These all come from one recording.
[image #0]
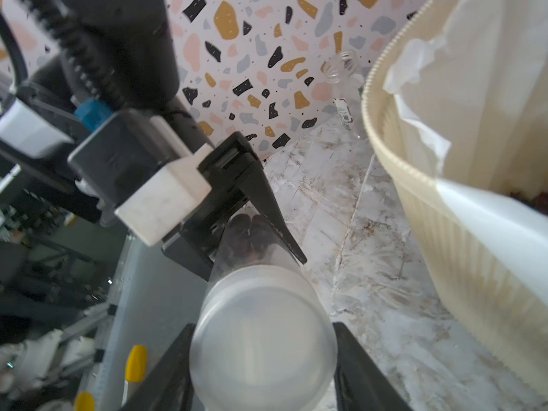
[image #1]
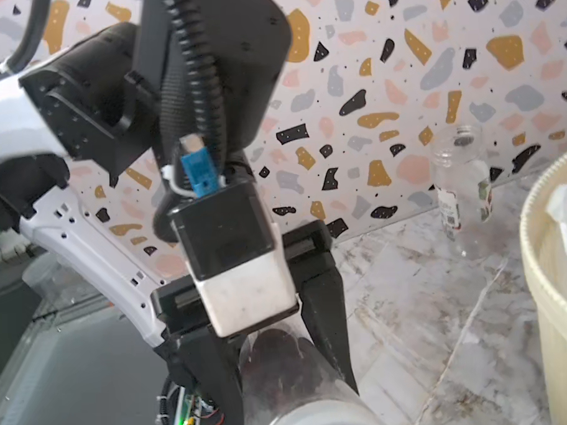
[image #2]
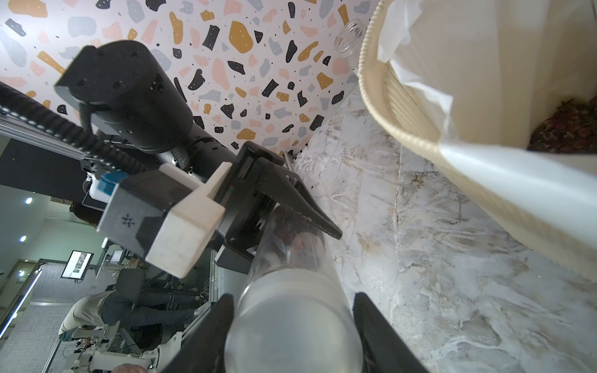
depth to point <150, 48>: 19.9 in.
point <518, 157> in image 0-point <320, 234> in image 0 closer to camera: Point <518, 157> in image 0.
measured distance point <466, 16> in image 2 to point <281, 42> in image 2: 20.2 in.
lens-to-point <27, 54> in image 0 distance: 19.0 in.
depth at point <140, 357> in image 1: 27.1 in.
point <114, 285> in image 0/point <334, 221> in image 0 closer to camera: Point <334, 221> in image 0.
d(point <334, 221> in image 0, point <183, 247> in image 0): 13.6 in.
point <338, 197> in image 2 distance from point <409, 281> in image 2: 8.6 in.
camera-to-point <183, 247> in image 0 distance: 6.3 in.
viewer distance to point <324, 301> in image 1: 8.3 in.
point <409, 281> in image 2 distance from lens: 13.0 in.
